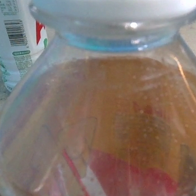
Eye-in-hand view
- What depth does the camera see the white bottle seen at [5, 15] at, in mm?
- 221mm
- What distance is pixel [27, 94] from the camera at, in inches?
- 9.9in
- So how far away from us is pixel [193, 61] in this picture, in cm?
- 33.0cm
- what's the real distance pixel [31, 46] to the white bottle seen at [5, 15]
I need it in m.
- 0.040m
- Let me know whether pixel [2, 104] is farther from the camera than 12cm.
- yes
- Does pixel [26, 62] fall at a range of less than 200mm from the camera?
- no
